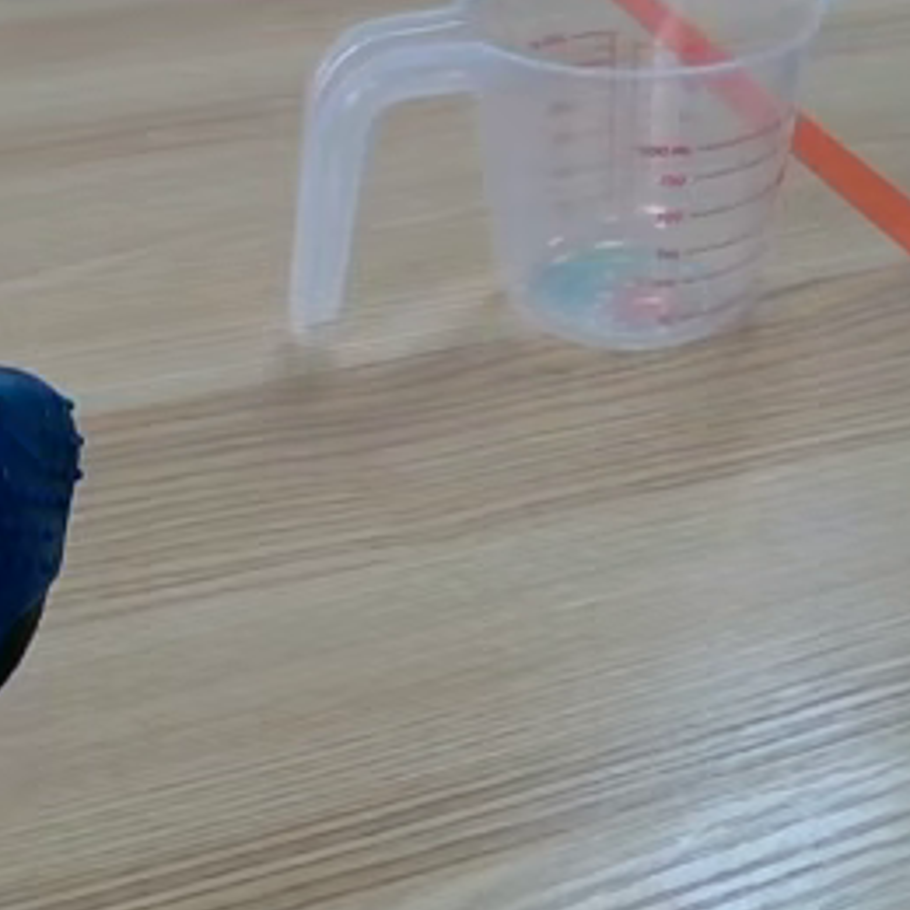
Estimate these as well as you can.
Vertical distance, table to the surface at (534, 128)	0.07m.
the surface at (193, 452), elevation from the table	0.00m.
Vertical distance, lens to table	0.20m.
